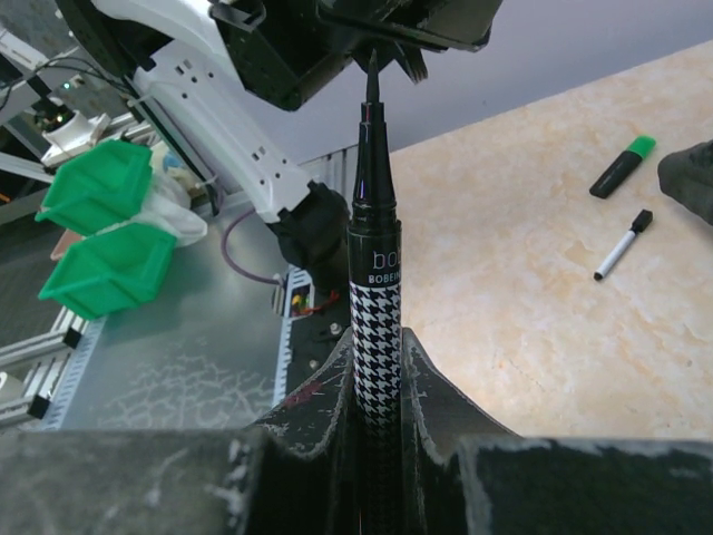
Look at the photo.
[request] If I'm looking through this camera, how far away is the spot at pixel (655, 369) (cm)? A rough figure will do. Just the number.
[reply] 42
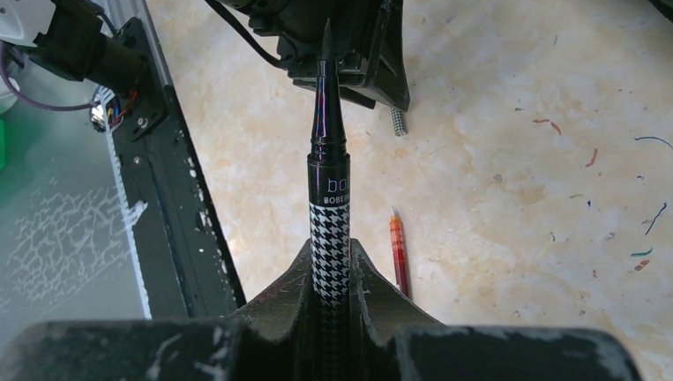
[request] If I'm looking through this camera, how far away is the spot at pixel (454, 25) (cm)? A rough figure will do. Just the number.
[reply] 34
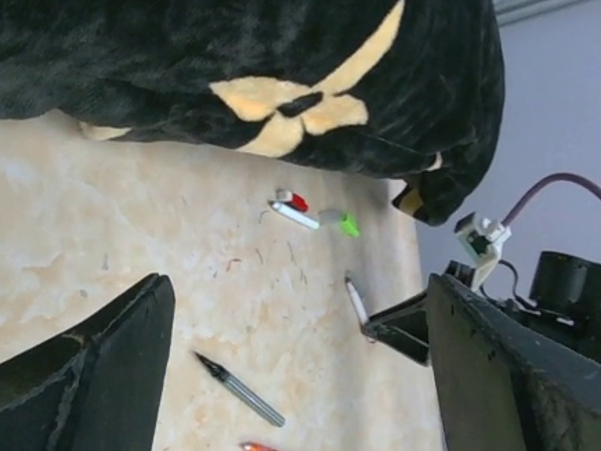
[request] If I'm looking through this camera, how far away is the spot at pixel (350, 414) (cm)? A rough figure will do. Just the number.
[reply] 62
